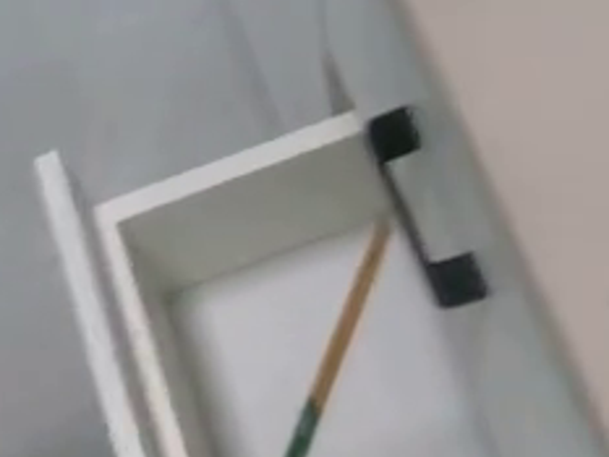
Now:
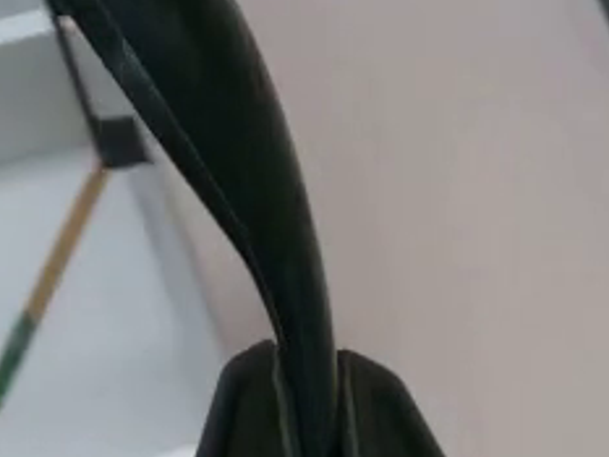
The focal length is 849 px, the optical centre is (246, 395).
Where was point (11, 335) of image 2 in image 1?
[300, 420]
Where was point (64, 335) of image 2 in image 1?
[351, 418]
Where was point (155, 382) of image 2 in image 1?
out of view
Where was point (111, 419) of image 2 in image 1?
out of view
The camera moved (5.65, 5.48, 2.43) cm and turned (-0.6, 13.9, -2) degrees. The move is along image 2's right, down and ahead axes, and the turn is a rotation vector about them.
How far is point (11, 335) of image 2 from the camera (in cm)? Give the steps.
Match in image 1: (300, 420)
Lens distortion: small
Without the rotation = (300, 420) rotated by (0.6, -13.9, 2) degrees = (92, 410)
Shift in x = 92 − 11 = 81 px
Pixels from centre = 92 − 246 = -154 px
Depth = (focal length × move right − pixels from centre × move ahead) ÷ shift = (849 × 5.65 − (-154) × 2.43) ÷ 81 = (4796.85 − (-374.22)) ÷ 81 = 5171.07 ÷ 81 = 63.8 cm
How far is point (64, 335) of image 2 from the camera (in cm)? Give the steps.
Match in image 1: (351, 418)
Lens distortion: small
Without the rotation = (351, 418) rotated by (0.6, -13.9, 2) degrees = (143, 409)
Shift in x = 143 − 64 = 79 px
Pixels from centre = 143 − 246 = -103 px
Depth = (focal length × move right − pixels from centre × move ahead) ÷ shift = (849 × 5.65 − (-103) × 2.43) ÷ 79 = (4796.85 − (-250.29)) ÷ 79 = 5047.14 ÷ 79 = 63.9 cm
